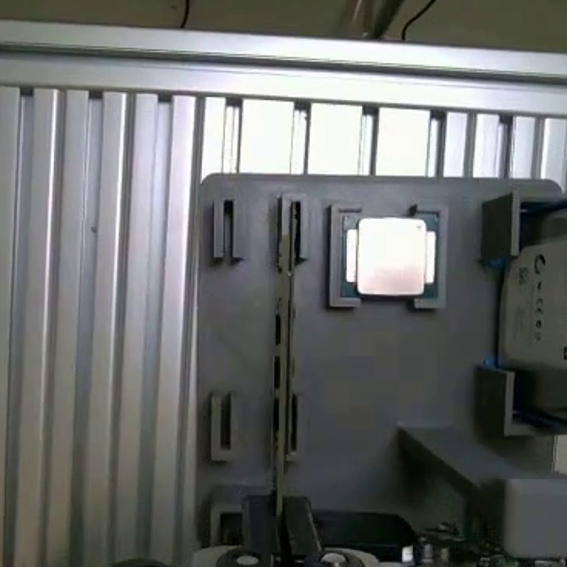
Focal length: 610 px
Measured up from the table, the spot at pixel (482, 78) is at 0.0 cm.
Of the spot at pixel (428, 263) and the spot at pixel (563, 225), the spot at pixel (428, 263) is lower.
